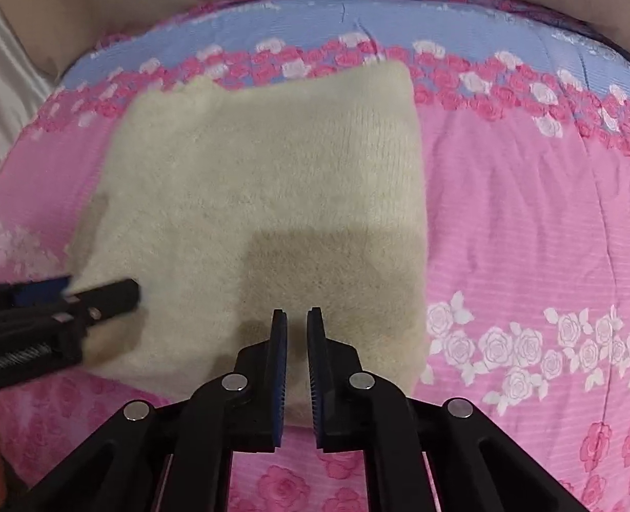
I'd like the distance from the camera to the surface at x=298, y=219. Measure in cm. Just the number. 15.0
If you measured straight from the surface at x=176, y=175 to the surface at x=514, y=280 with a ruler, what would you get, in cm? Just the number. 22.6
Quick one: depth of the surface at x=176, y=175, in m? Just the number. 0.168
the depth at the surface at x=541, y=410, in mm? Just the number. 147
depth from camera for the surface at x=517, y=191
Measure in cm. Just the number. 20.5
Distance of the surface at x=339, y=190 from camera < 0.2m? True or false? true
